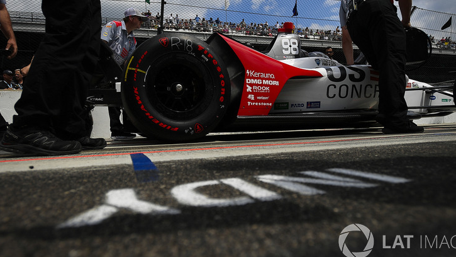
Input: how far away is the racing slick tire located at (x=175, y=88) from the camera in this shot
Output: 2.07m.
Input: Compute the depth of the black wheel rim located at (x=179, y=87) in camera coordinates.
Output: 2.07m.
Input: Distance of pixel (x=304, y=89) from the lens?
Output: 2.52m.
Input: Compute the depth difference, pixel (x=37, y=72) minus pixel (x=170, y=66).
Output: -0.50m.
